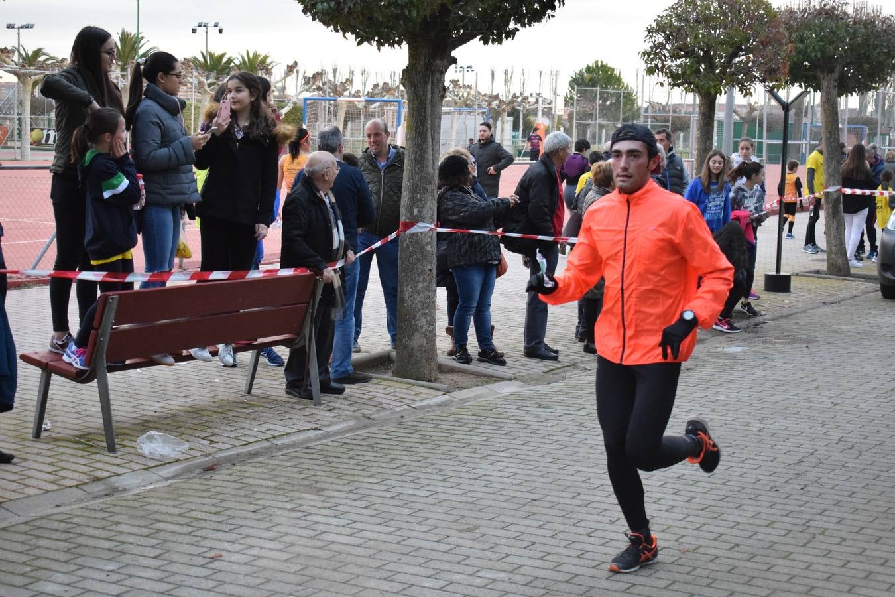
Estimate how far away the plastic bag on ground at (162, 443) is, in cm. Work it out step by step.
Opposite edges: (137, 438), (185, 451)
Actual size ≈ 29.6 cm
Apparent size = √((185 − 137)² + (451 − 438)²) = 50 px
Focal length ≈ 1120 px
Distance = focal length × actual size / apparent size = 1120 × 29.6 / 50 = 663.0 cm
